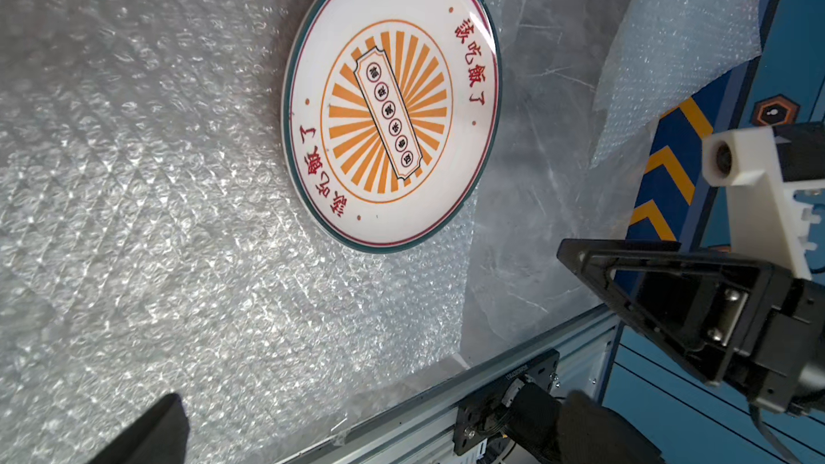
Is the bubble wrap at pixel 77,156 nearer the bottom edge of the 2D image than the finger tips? no
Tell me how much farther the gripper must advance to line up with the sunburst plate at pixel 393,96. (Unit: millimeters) roughly 199 mm
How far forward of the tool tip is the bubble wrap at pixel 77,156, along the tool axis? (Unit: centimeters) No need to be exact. roughly 10 cm
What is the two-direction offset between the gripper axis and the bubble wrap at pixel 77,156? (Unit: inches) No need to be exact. 5 in left, 1 in up
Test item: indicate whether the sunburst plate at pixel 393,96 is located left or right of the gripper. right
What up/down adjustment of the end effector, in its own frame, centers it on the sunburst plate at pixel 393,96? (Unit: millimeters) 27 mm up
